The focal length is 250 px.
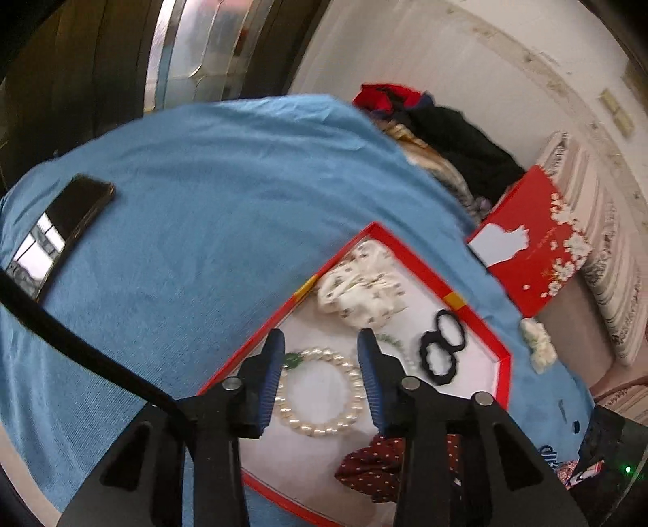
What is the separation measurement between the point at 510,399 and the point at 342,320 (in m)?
0.288

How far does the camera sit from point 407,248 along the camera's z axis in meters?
0.263

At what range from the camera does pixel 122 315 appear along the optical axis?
0.424ft

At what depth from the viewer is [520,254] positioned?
36.5 centimetres

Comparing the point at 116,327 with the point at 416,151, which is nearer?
the point at 116,327

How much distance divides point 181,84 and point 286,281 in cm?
70.9

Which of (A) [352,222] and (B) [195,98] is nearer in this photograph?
(A) [352,222]

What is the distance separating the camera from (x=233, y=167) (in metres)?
0.255

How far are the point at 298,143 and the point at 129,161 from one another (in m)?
0.247

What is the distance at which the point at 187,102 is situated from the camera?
54.1 centimetres

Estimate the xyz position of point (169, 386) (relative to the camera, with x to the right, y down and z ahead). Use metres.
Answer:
(-0.096, 0.071, 0.122)

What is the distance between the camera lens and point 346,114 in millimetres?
428

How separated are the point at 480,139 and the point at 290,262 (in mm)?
642

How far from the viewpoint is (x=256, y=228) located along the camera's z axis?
0.223 metres

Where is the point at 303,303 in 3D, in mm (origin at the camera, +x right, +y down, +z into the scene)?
(-15, 25, 195)

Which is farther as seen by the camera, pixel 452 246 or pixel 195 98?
pixel 195 98

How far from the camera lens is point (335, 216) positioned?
0.280 metres

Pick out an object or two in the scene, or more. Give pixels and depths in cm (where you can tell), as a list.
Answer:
- pearl bracelet (319, 395)
- black phone (60, 232)
- blue cloth (202, 183): 22.4 cm
